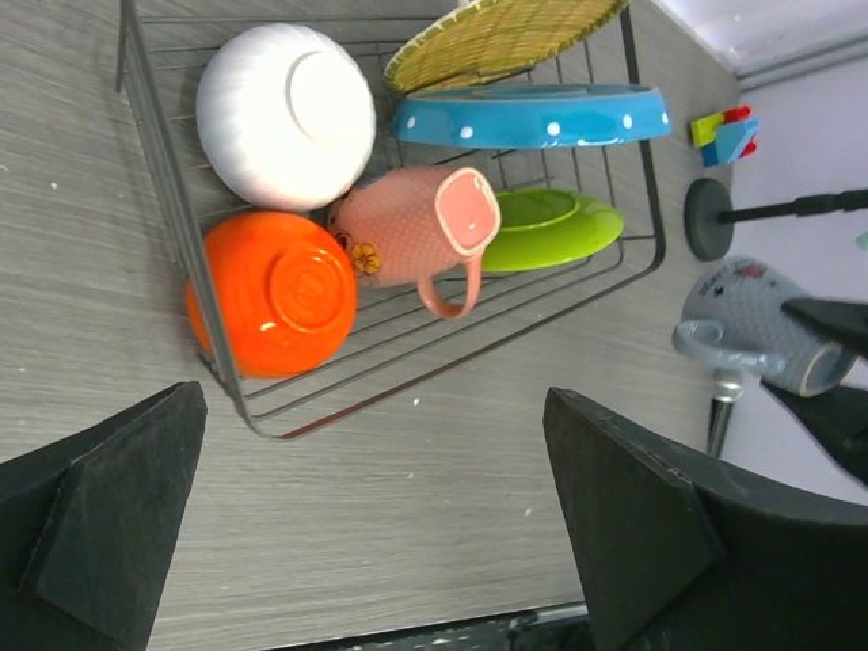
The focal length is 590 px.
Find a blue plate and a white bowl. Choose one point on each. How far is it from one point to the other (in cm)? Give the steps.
Blue plate: at (571, 114), depth ≈ 33.6 cm
White bowl: at (284, 105), depth ≈ 33.0 cm
Difference in the image plane ≈ 16.5 cm
Depth difference = 33.6 - 33.0 = 0.6 cm
Straight-line distance = sqrt(difference in the image plane^2 + depth difference^2) = sqrt(16.5^2 + 0.6^2) = 16.5 cm
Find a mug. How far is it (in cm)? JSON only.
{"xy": [417, 223], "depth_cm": 35.1}
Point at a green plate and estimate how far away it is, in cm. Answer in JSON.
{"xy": [560, 224], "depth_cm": 42.0}
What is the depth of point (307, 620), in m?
0.436
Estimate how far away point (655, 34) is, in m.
0.712
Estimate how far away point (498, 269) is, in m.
0.422
